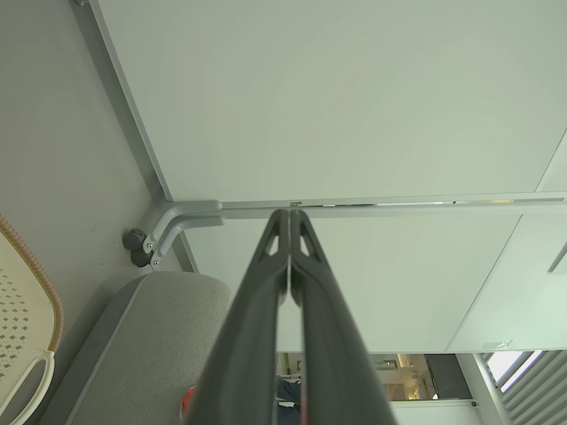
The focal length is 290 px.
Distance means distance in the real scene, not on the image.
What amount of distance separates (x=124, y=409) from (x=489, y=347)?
68.99 inches

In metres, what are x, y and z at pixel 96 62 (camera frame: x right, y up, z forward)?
(-0.477, 0.382, 0.711)

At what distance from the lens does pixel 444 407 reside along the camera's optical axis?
336.6 cm

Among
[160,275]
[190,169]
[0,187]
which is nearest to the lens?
[0,187]

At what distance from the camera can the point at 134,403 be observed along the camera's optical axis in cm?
49.3

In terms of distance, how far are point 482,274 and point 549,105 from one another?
69.6 cm

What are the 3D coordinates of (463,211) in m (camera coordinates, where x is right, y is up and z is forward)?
(0.587, 0.004, 0.947)

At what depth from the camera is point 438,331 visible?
1.45 meters

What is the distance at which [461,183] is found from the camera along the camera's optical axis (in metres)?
0.87

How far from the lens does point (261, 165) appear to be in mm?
862

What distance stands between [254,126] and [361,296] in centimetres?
87.0

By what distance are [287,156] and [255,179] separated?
0.423 ft

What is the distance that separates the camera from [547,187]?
868 mm

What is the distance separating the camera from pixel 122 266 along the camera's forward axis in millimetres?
811

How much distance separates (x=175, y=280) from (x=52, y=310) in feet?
0.99

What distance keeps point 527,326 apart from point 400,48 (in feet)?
5.00

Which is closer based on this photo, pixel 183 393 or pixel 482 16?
pixel 183 393

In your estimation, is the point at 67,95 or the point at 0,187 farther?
the point at 67,95

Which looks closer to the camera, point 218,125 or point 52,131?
point 52,131

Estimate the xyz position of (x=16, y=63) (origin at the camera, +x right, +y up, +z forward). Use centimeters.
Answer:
(-49.5, 27.6, 50.4)

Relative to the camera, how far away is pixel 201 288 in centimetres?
70.2

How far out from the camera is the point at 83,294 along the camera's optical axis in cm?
67.0

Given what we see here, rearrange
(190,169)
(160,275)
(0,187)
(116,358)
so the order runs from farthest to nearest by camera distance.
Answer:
(190,169)
(160,275)
(116,358)
(0,187)
